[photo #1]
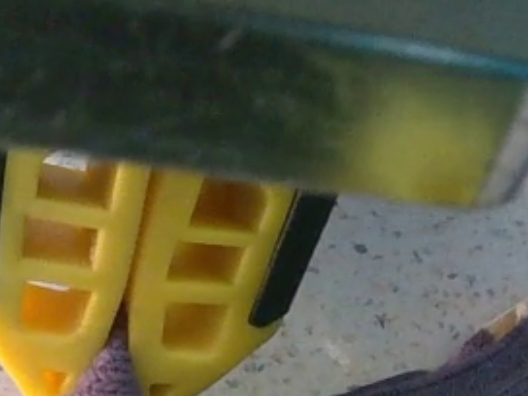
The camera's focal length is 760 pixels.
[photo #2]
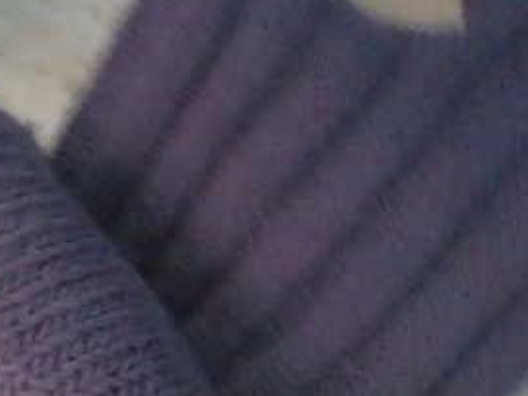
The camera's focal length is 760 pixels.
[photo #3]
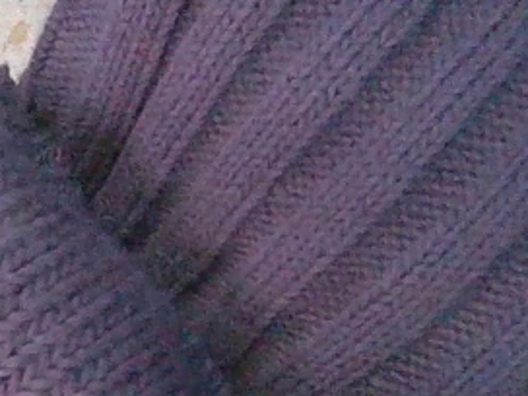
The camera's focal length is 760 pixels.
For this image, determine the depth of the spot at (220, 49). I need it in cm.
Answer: 9.7
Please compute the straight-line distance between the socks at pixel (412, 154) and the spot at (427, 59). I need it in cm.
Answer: 1.1
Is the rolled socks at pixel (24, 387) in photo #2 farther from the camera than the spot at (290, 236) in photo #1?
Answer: nope
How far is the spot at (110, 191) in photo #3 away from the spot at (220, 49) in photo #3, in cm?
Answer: 2.3
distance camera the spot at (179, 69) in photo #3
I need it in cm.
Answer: 9.9
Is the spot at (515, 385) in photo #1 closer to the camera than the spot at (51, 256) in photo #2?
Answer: nope
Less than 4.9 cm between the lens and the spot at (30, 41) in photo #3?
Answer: nope
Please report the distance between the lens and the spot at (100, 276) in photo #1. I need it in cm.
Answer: 11.1
